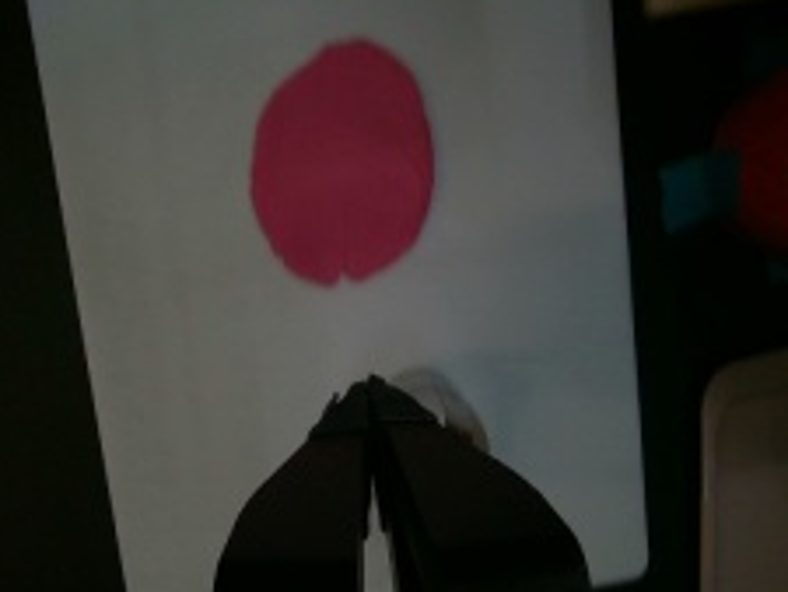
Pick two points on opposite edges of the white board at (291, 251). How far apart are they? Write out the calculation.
Real size: about 26.4 cm
Edges: (79, 287), (621, 197)
Size in pixels = sqrt((621 - 79)^2 + (287 - 197)^2) = 549 px
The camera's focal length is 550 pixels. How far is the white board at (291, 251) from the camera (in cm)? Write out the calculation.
Depth = focal length * real size / size in pixels = 550 * 26.4 / 549 = 26.4 cm
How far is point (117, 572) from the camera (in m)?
0.277
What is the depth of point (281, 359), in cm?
26.8
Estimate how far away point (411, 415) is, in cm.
11.8
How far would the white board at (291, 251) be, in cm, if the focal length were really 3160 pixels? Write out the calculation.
Depth = focal length * real size / size in pixels = 3160 * 26.4 / 549 = 152.0 cm
